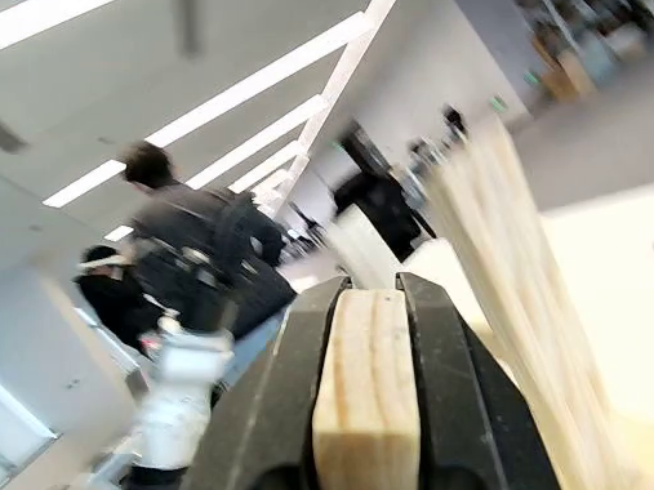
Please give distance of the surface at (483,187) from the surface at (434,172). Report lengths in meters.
0.022 m or so.
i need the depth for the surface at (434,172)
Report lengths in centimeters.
The depth is 15.0 cm.
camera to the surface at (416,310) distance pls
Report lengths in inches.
It's 2.9 in away.
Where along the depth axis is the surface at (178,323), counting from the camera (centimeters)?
It's about 37.4 cm away.
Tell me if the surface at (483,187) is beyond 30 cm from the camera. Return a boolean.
false
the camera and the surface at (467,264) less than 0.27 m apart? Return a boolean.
true
